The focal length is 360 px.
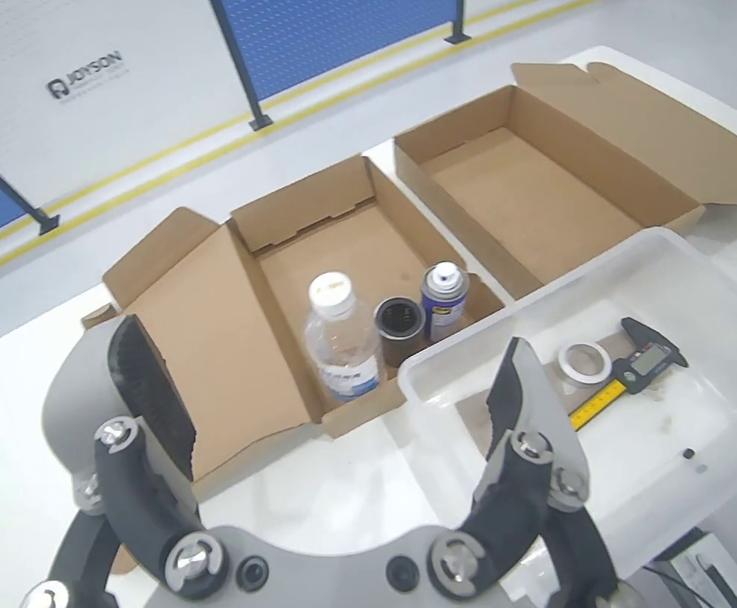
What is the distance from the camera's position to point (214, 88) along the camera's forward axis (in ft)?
6.70

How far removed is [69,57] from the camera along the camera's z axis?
1578 millimetres

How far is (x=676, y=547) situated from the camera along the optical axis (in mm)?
806

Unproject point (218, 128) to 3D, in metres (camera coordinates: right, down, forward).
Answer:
(-0.951, -1.123, 2.208)

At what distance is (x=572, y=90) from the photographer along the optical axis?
1.943 ft

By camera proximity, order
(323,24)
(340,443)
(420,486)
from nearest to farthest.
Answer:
(420,486) < (340,443) < (323,24)

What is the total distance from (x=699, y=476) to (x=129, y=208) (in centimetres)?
249.5

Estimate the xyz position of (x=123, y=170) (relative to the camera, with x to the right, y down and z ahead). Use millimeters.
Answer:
(-1527, -843, 2085)

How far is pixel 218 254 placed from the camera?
45.3 cm

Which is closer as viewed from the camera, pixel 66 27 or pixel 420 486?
pixel 420 486

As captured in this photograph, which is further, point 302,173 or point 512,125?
point 302,173

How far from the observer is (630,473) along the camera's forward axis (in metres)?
0.33

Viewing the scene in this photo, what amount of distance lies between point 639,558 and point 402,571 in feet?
0.87

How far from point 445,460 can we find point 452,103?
86.09 inches

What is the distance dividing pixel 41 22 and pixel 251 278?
211.8 centimetres

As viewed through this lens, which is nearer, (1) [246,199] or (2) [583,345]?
(2) [583,345]

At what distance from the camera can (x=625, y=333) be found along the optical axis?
406 mm

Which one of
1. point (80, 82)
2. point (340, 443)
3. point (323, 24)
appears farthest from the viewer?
point (323, 24)

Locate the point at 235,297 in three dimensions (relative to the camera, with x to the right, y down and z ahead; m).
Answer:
(-0.157, -0.008, 0.411)

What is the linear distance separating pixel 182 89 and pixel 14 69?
801mm

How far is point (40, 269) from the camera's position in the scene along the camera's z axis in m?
1.80

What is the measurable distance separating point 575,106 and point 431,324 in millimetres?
411

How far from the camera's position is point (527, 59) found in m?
2.22
